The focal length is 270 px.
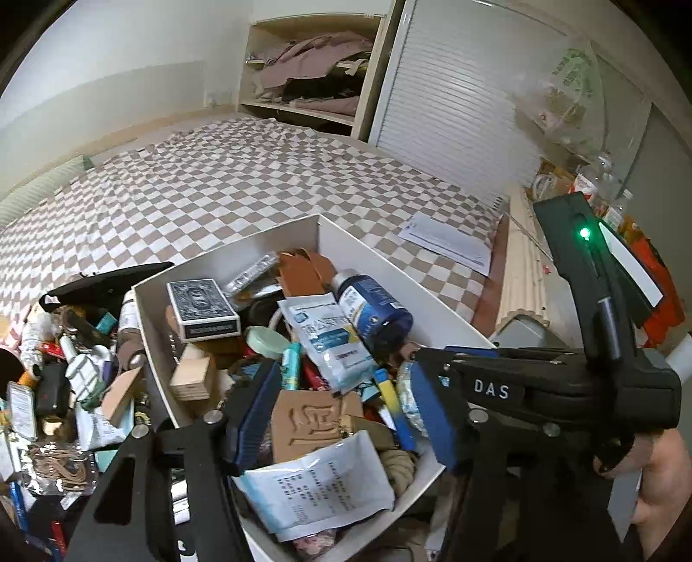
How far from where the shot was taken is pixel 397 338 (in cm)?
25.4

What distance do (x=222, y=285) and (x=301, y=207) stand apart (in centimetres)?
34.7

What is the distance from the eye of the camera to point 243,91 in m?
1.10

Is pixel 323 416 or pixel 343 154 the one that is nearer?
pixel 323 416

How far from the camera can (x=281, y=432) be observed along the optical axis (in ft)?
0.55

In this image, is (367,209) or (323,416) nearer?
(323,416)

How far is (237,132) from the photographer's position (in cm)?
92.3

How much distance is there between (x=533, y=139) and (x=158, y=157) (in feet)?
4.26

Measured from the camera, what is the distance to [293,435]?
6.66 inches

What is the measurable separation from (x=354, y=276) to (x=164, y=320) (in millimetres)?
226

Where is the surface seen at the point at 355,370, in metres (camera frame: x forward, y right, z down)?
(0.224, 0.011, 0.065)

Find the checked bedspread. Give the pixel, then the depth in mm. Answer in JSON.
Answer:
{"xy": [243, 181], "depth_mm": 630}

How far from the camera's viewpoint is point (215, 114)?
1078 mm

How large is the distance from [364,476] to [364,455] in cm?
1.7

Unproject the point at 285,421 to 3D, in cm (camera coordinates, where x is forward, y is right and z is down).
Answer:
(17.3, -4.2, 9.1)

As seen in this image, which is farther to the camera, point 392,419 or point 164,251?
point 164,251

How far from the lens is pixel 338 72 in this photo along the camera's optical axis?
842 mm

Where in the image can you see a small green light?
[584,233]

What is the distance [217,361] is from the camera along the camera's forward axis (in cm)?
23.1
